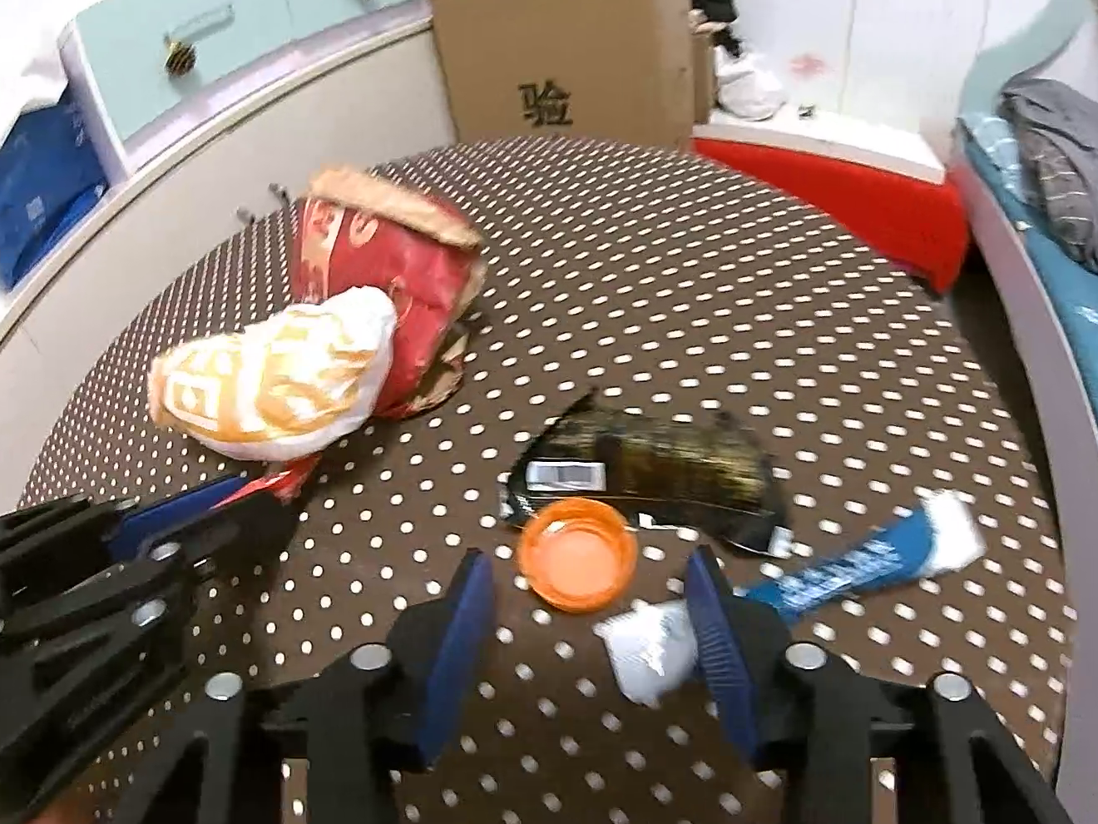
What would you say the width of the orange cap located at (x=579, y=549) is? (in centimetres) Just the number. 2.9
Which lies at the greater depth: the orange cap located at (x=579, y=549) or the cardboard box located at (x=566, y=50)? cardboard box
